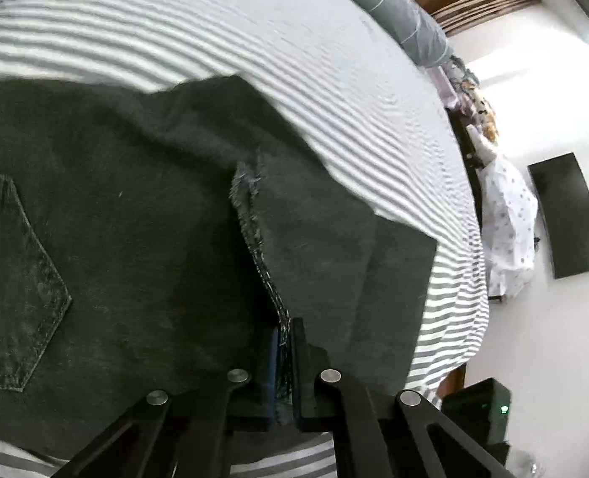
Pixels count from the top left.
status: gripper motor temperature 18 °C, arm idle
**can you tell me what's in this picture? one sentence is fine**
a robot gripper is over a dark piece of denim clothing spread out on a striped bed, with some clutter and a white wall off to the right.

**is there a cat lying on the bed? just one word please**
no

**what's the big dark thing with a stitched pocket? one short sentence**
it's a piece of dark grey denim clothing, likely a pair of pants.

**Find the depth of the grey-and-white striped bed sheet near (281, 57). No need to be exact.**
The range from the camera to the grey-and-white striped bed sheet near (281, 57) is 0.23 m.

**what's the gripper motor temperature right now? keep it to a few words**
18 °c

